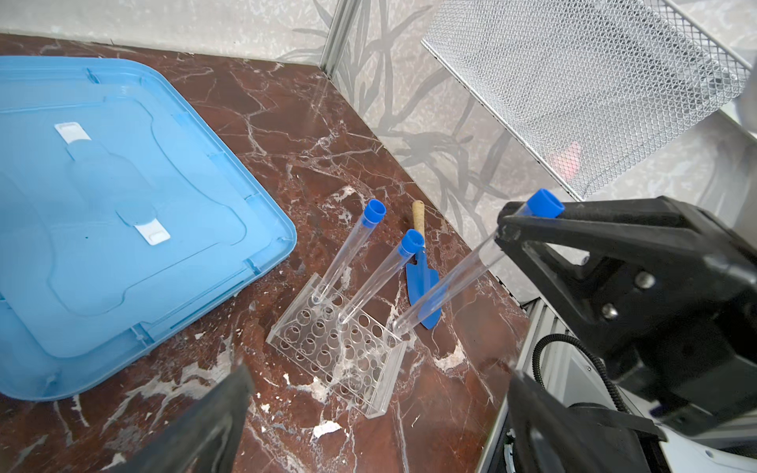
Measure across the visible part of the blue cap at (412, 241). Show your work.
True size ≈ 2.3 cm
Opposite edges: (403, 256), (419, 232)
Apparent size = √((419 − 403)² + (256 − 232)²) = 29 px
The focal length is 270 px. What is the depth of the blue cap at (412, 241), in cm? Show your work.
Depth = focal length × true size / apparent size = 270 × 2.3 / 29 = 21.4 cm
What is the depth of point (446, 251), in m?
0.50
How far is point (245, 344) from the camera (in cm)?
26.2
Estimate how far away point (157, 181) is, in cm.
29.8
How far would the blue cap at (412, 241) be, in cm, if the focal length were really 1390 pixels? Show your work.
Depth = focal length × true size / apparent size = 1390 × 2.3 / 29 = 110.2 cm
